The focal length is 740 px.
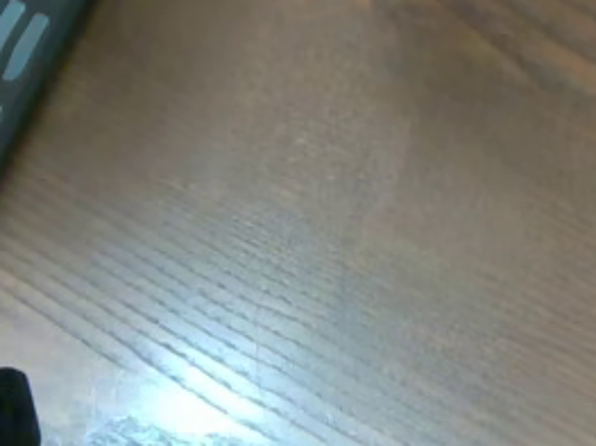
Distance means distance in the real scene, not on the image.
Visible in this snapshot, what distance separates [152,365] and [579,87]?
0.215 meters

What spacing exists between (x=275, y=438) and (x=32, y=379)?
10.5 centimetres

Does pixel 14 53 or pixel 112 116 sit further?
pixel 112 116

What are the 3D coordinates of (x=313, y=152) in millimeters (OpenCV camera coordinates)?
(7, -30, 312)

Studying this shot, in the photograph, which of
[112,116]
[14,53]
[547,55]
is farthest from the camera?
[112,116]

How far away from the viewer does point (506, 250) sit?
0.306 m

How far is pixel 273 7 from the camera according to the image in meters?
0.312

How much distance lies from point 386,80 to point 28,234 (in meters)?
0.165

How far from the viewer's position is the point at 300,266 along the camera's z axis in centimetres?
31.5

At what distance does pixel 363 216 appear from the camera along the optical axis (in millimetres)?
311

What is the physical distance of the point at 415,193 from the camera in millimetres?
309

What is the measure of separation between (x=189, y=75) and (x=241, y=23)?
0.031 m

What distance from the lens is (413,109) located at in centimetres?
30.7

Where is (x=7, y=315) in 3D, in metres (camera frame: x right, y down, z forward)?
(-0.121, 0.038, 0.330)

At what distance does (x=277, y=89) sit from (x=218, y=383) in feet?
0.414

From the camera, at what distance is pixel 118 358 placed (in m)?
0.325

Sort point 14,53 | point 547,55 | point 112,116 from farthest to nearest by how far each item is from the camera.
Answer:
1. point 112,116
2. point 547,55
3. point 14,53

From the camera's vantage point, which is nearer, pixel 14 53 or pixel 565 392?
pixel 14 53

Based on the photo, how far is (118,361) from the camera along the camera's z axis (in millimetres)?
325

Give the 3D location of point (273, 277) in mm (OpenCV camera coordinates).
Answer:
(-9, 22, 317)

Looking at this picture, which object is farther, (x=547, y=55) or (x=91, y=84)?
(x=91, y=84)

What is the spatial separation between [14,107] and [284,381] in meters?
0.154

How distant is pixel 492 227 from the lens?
30.6 cm
